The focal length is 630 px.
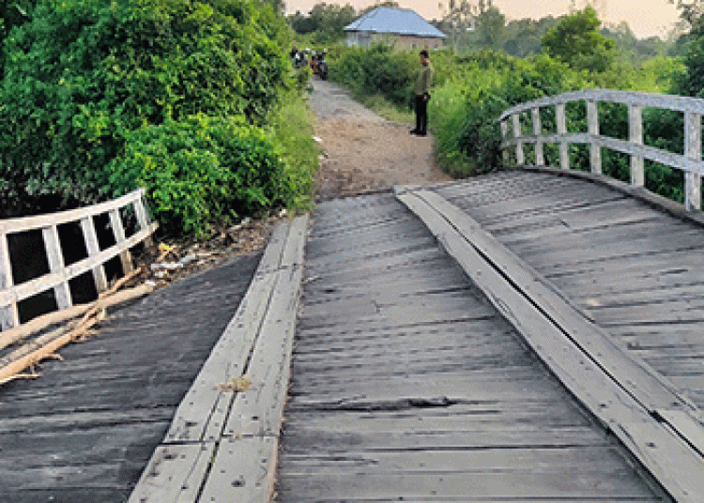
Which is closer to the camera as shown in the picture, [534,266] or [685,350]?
[685,350]

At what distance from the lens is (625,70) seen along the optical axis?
23.6m

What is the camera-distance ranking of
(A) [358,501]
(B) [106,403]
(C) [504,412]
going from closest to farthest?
(A) [358,501] → (C) [504,412] → (B) [106,403]

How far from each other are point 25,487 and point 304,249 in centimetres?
438

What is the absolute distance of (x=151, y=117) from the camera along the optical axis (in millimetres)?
9961

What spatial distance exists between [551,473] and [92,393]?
277 centimetres

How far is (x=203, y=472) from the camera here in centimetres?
274

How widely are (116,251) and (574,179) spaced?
579 centimetres

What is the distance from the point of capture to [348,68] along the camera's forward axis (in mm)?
29828

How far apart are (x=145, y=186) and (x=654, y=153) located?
19.9ft

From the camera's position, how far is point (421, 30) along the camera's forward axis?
57.3 meters

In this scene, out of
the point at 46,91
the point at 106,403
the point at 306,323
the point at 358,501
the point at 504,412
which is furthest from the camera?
the point at 46,91

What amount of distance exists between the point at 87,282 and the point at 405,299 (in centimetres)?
803

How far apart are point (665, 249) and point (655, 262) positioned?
326 millimetres

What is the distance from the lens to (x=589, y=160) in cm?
1213

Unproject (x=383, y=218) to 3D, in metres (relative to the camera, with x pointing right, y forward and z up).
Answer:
(0.40, 7.95, 0.42)

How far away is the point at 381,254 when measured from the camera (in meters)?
6.20

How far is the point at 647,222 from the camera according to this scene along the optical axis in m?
5.78

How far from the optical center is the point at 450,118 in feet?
47.5

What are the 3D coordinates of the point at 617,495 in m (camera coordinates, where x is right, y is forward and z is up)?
(1.00, 2.36, -0.92)

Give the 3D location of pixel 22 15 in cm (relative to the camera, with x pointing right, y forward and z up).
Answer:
(-614, 1167, 441)

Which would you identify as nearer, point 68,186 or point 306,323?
point 306,323
